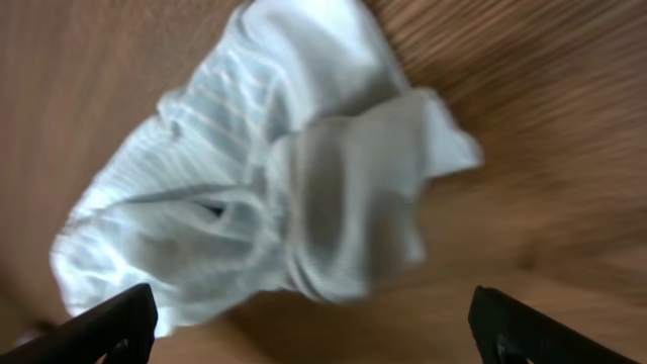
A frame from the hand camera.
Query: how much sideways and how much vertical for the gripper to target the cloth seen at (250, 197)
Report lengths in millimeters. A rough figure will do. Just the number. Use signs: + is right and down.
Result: (-31, -5)
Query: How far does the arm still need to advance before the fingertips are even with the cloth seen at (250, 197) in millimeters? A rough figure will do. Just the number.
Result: 55
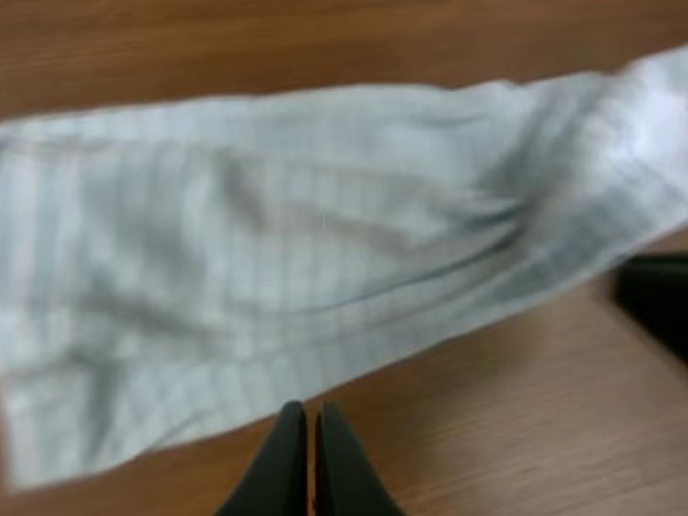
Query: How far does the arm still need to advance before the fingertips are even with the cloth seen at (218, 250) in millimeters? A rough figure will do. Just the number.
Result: 90
